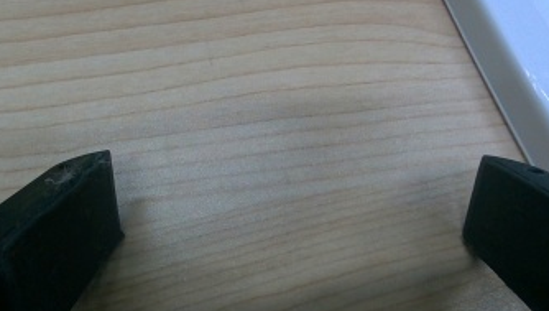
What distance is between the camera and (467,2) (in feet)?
0.424

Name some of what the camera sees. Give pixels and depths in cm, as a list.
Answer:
- white lid (523, 56): 11.4 cm

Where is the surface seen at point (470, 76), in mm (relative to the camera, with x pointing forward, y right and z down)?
(121, 65, -26)

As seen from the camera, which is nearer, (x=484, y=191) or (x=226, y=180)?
(x=484, y=191)

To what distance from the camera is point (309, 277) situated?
0.092m

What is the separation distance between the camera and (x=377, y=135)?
0.362 feet

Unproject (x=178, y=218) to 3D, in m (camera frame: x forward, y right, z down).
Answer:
(0.097, -0.027, 0.017)

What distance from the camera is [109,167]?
0.257 feet

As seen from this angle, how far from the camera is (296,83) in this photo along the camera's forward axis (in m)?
0.117

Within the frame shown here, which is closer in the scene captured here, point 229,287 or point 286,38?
point 229,287

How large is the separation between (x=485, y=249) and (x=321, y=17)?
91 mm

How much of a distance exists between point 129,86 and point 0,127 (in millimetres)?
41

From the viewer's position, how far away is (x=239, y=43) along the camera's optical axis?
4.84 inches

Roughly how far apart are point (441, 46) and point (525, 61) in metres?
0.025

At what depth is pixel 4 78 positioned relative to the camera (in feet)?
0.372

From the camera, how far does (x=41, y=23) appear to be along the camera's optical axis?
0.123 meters

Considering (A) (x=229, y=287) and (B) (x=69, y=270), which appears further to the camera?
(A) (x=229, y=287)

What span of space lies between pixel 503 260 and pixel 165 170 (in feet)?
0.283
